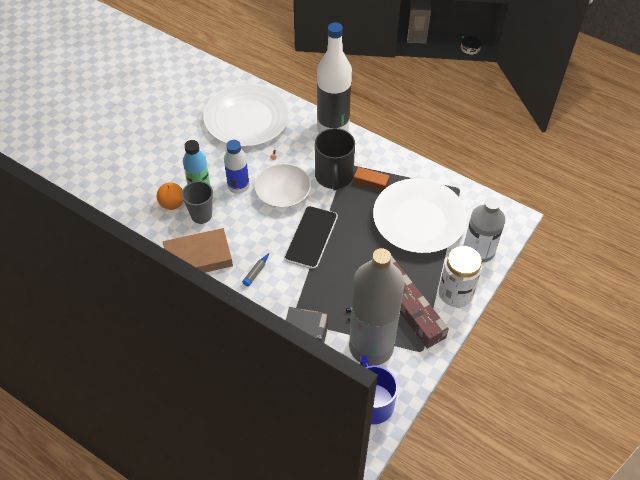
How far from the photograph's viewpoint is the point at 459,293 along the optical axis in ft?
5.181

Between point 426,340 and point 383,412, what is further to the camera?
point 426,340

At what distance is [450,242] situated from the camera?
1694 mm

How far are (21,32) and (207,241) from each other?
0.877 metres

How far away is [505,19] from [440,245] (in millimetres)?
1850

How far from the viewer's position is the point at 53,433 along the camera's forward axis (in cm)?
245.9

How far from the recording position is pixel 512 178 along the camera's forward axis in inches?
120.09

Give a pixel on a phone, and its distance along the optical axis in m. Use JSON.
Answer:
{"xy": [311, 237], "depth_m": 1.718}

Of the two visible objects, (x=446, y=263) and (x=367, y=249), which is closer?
(x=446, y=263)

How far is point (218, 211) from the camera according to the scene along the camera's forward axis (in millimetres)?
1768

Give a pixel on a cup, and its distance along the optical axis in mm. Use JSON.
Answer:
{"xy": [198, 201], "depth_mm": 1756}

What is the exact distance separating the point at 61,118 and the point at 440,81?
184.8cm

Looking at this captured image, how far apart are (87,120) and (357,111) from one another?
4.987ft

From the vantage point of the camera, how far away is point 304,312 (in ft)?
5.058

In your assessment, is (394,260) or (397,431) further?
(394,260)

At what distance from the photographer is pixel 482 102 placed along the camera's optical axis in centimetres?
328.3

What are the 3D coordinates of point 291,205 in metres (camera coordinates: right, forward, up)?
(-0.062, 1.743, 0.075)

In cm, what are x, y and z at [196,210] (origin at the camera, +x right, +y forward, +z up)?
(-26.0, 169.8, 6.2)

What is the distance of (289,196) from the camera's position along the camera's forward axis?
5.866 feet
